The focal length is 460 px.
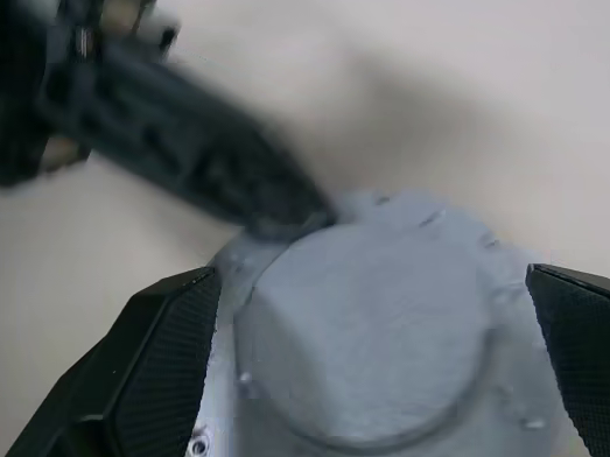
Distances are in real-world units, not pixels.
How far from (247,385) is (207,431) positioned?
0.044ft

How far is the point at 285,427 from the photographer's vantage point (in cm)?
10.0

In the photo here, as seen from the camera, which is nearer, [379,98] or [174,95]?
[174,95]

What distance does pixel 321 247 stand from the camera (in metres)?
0.124

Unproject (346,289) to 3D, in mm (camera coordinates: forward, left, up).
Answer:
(114, -10, -15)

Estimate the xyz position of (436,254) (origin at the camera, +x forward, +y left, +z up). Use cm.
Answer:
(11.8, -3.4, -0.7)

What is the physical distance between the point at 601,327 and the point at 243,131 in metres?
0.087

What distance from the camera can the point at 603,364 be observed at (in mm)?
71

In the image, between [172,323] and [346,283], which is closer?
[172,323]

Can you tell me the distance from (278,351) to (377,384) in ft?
0.079

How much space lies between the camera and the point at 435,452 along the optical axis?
9.3cm

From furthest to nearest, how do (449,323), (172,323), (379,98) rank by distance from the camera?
(379,98) → (449,323) → (172,323)

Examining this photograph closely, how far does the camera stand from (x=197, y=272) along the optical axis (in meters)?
0.094

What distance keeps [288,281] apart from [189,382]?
0.148ft

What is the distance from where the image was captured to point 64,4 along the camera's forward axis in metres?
0.106

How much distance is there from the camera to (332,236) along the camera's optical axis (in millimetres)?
126

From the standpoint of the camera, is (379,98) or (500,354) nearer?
(500,354)

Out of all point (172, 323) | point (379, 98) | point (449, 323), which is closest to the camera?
point (172, 323)

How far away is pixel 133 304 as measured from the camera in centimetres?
7.6

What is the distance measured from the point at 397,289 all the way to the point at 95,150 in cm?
8.4

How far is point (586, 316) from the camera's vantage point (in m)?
0.077

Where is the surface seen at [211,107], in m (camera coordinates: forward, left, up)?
(0.114, 0.023, 0.030)
